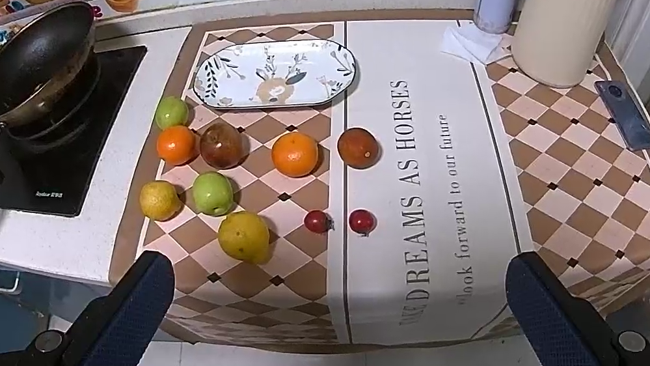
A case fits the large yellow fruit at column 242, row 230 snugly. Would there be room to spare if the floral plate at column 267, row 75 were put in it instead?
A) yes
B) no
B)
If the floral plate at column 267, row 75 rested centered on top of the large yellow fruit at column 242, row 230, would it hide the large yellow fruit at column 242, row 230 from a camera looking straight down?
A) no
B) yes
B)
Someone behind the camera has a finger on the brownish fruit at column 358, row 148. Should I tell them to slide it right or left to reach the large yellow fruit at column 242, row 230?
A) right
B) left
B)
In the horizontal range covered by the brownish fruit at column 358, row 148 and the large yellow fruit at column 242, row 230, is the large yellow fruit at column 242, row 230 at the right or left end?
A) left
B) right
A)
